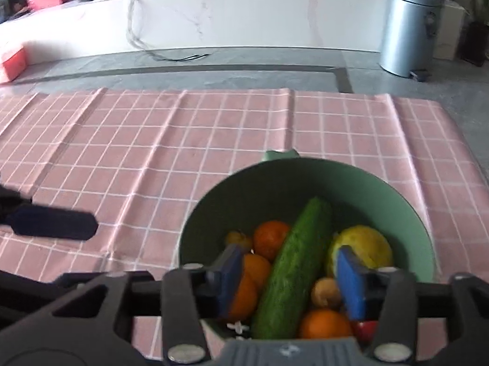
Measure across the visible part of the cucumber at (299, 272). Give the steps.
Real size ≈ 3.6 cm
Edges: (274, 263), (316, 279)
Size in the image = √((316 − 274)² + (279 − 263)²) = 45 px
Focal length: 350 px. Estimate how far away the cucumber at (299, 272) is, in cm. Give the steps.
Depth = focal length × real size ÷ size in the image = 350 × 3.6 ÷ 45 = 28.0 cm
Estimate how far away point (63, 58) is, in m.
1.641
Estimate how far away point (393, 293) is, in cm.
8.1
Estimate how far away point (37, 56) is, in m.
1.612
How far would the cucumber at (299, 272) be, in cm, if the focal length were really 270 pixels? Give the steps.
Depth = focal length × real size ÷ size in the image = 270 × 3.6 ÷ 45 = 21.6 cm
